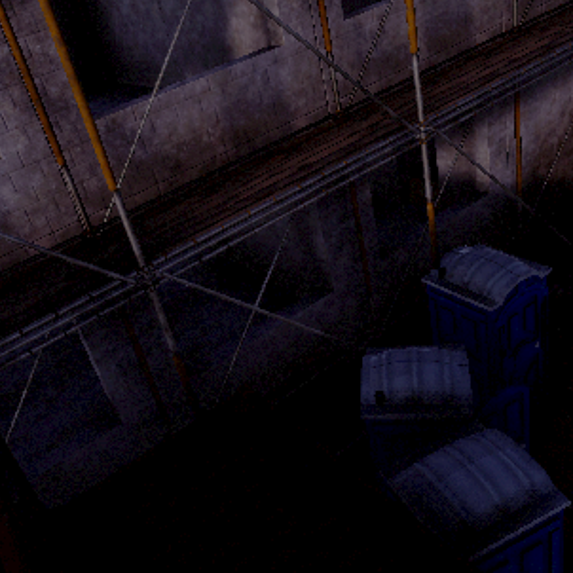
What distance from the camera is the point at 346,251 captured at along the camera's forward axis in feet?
33.1

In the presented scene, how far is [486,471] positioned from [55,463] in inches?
215

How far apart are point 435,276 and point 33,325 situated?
5.54 m

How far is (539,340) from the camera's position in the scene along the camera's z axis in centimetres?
883

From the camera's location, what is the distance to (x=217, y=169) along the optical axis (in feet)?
25.6

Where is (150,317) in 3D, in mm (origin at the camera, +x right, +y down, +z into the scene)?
(-1885, 417, 8157)

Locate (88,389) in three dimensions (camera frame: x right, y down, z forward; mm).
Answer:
(-3684, 1888, 10905)

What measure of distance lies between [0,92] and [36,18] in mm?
872

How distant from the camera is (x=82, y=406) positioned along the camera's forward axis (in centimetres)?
1052

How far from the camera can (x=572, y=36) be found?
9458 mm

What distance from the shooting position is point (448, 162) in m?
12.9

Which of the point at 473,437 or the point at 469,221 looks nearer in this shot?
the point at 473,437

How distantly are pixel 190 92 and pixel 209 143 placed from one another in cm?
71

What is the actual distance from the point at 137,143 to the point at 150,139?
18 centimetres

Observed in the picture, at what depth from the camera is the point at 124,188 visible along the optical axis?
7323 mm

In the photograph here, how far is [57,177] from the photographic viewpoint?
677 centimetres

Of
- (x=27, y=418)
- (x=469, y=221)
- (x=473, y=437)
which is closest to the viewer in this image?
(x=473, y=437)

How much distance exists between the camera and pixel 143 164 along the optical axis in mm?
7379

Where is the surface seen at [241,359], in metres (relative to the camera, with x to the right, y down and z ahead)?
(-0.74, 1.12, 9.43)

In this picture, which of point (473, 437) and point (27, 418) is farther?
point (27, 418)

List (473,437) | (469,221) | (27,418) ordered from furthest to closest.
(469,221) → (27,418) → (473,437)

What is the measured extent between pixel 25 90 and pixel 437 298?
5.92 metres
